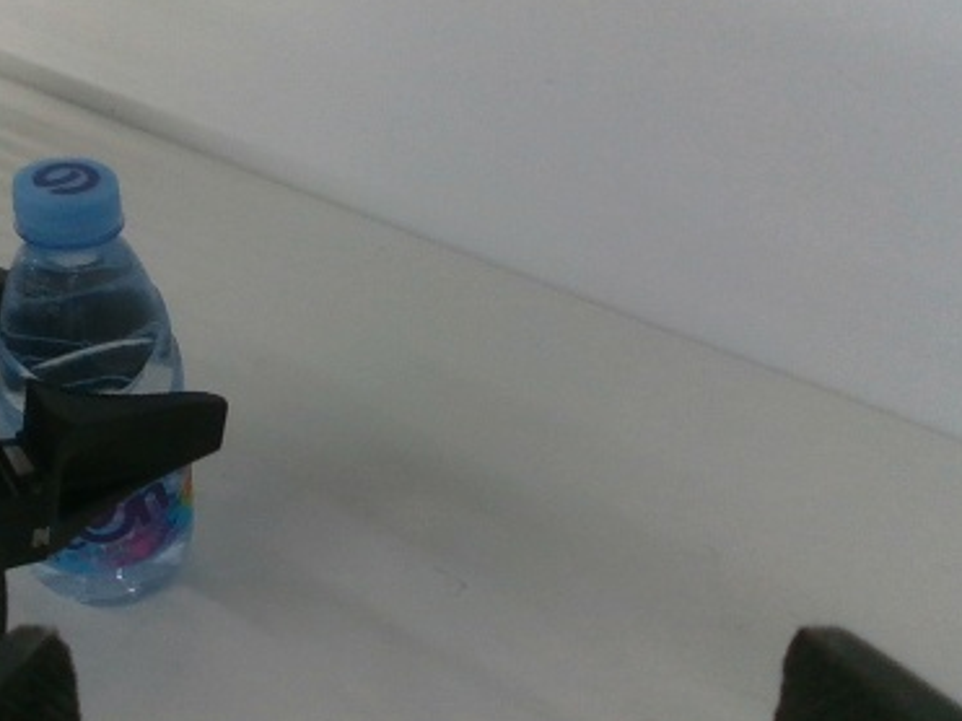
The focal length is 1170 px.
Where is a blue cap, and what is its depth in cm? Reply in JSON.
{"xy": [68, 206], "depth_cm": 34.5}
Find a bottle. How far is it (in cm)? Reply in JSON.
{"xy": [86, 338], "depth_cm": 36.3}
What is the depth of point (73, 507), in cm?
35.4
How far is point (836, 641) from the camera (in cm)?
10.9
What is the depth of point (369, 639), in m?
0.433
